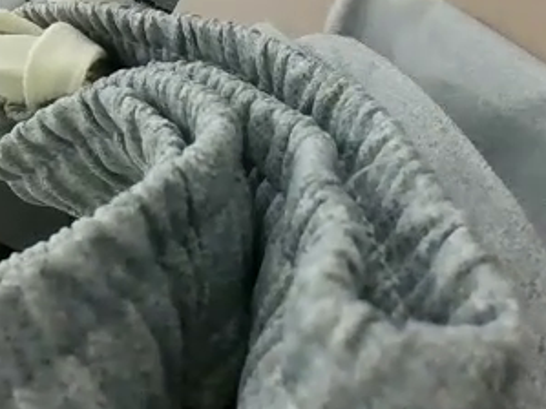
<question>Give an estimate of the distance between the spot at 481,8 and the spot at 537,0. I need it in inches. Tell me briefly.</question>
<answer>Around 1.2 inches.</answer>
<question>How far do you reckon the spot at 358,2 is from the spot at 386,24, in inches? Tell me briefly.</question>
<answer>Roughly 1.1 inches in a straight line.</answer>
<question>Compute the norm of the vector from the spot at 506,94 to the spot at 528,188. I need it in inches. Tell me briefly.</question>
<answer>Best guess: 1.5 inches.</answer>
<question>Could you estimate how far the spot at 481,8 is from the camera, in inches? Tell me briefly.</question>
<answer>The spot at 481,8 sits about 9.4 inches away.</answer>
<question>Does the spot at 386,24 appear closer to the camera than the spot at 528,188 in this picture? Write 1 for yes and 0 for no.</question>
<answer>0</answer>
